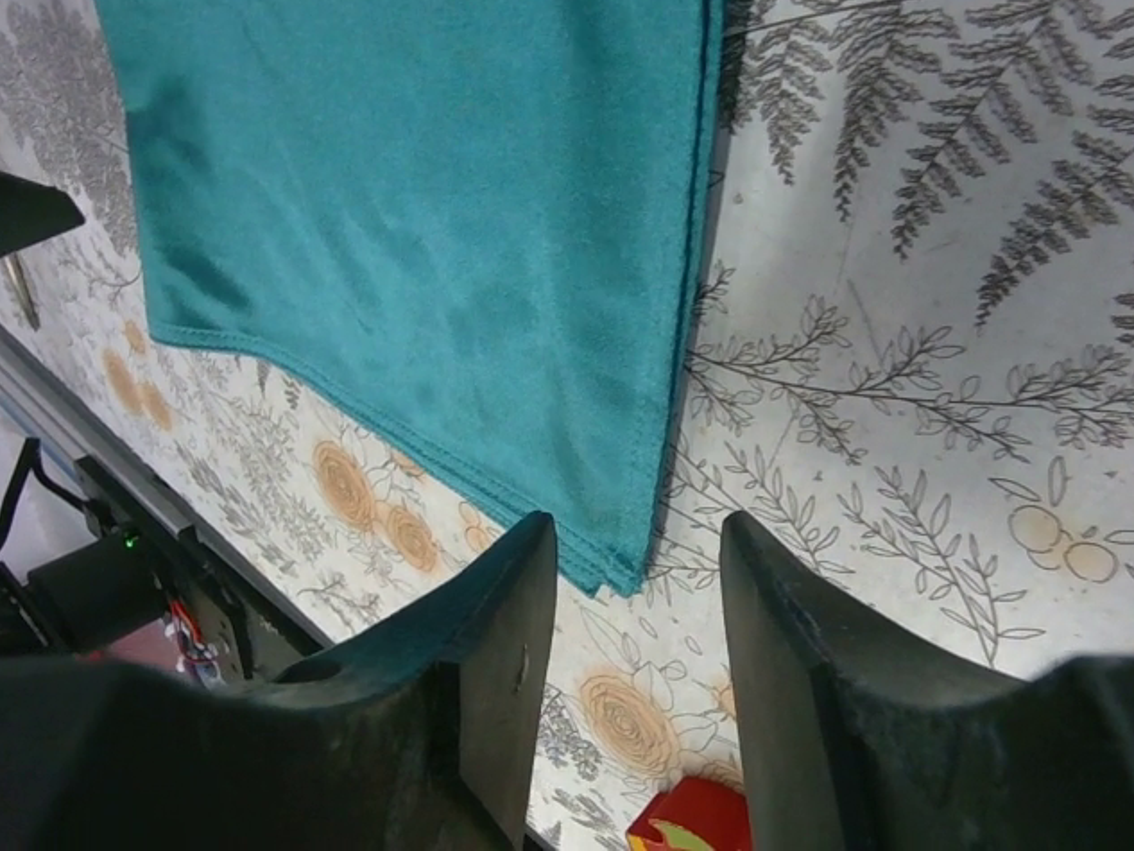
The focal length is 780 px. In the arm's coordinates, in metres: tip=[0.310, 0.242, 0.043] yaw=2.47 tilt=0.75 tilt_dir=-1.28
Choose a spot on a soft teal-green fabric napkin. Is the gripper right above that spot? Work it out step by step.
Soft teal-green fabric napkin: pixel (420, 156)
Where the gripper would land: (741, 449)
Gap right in the picture ≈ -0.097 m
Gap up in the picture ≈ 0.057 m
Picture right, in the arm's axes = (cos(yaw), sin(yaw)) = (cos(2.47), sin(2.47)) = (-0.783, 0.622)
Picture up, in the arm's axes = (-sin(yaw), cos(yaw)) = (-0.622, -0.783)
Move = gap right × picture right + gap up × picture up = -0.097 × (-0.783, 0.622) + 0.057 × (-0.622, -0.783) = (0.040, -0.105) m
Goal = tip + move = (0.310, 0.242) + (0.040, -0.105) = (0.350, 0.137) m
Distance to move = √(0.040² + (-0.105)²) = 0.112 m
Lined up (within 0.02 m)? 0.112 ≥ 0.02, so no
